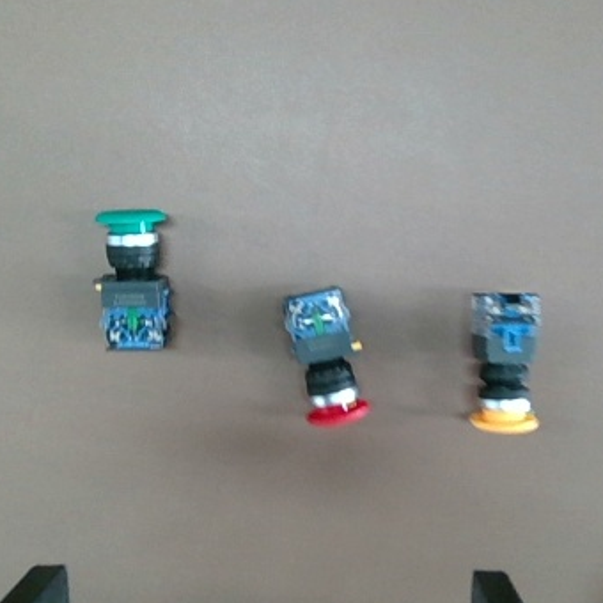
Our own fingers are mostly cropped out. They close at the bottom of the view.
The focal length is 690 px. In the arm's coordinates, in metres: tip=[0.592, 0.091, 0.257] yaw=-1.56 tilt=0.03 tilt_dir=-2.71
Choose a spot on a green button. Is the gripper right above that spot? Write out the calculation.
Green button: pixel (132, 284)
Going straight down, the gripper lands at: (294, 372)
Error right in the image ≈ -0.090 m
Error up in the image ≈ 0.058 m
Image right, in the arm's axes = (cos(yaw), sin(yaw)) = (cos(-1.56), sin(-1.56)) = (0.011, -1.000)
Image up, in the arm's axes = (-sin(yaw), cos(yaw)) = (1.000, 0.011)
Move = error right * image right + error up * image up = -0.090 * (0.011, -1.000) + 0.058 * (1.000, 0.011) = (0.057, 0.091) m
New position = tip + move = (0.592, 0.091) + (0.057, 0.091) = (0.649, 0.182) m
Length of the move = sqrt(0.057^2 + 0.091^2) = 0.107 m
Lined up (within 0.02 m)? 0.107 >= 0.02, so no
